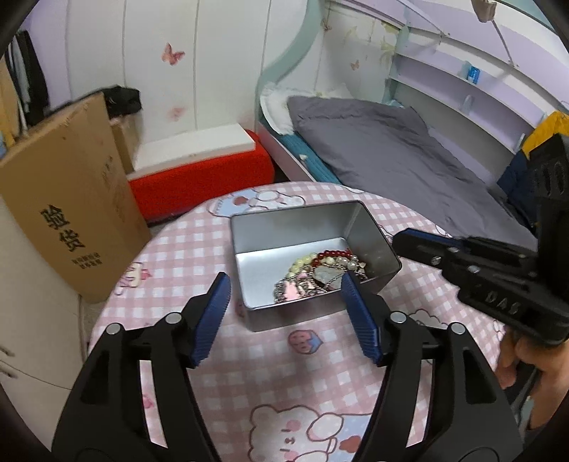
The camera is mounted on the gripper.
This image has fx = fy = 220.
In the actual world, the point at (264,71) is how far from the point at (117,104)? 83.2 centimetres
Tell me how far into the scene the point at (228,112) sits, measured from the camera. 118.7 centimetres
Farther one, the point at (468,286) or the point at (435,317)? the point at (435,317)
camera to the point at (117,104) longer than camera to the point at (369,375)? yes
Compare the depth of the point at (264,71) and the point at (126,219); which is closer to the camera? the point at (126,219)
